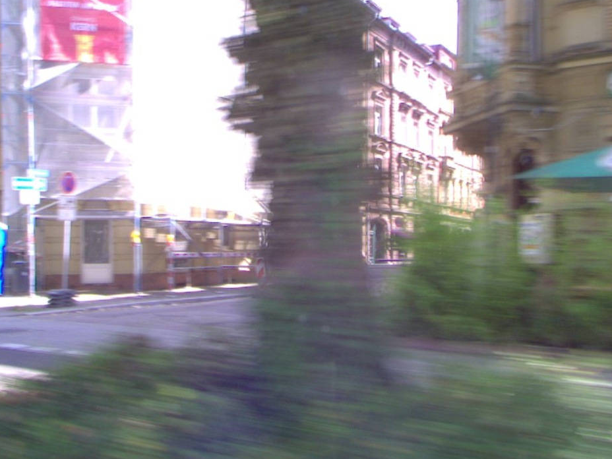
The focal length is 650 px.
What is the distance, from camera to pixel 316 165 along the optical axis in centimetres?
308

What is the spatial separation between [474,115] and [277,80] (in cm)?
1240

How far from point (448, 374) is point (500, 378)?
58cm

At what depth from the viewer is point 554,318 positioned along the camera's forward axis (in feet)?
27.6

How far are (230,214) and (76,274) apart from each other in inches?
245

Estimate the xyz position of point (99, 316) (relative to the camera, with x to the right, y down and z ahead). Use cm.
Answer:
(-500, 202, 1544)

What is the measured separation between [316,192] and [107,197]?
2052 centimetres

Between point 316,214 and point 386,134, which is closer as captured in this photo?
point 316,214

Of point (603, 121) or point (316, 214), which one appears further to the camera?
point (603, 121)

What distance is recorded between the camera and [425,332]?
9013 millimetres

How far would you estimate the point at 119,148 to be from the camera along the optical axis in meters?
21.3

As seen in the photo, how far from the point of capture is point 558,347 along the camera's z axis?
8085 mm

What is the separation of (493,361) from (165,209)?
674 inches

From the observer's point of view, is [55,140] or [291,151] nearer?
[291,151]

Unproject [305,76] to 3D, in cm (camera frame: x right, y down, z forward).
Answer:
(-1, -71, 317)

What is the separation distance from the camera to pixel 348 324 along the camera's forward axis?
303cm

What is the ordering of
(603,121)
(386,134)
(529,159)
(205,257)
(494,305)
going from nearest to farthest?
(386,134) → (494,305) → (603,121) → (529,159) → (205,257)

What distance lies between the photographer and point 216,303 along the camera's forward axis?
1951 cm

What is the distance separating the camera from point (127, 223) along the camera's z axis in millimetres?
22498

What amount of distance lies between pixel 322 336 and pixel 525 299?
6.22 metres

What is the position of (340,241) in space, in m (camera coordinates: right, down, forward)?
(0.16, 0.05, 3.06)

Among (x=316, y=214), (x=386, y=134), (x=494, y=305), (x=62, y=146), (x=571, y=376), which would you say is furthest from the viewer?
(x=62, y=146)

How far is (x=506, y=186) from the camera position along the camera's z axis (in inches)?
631
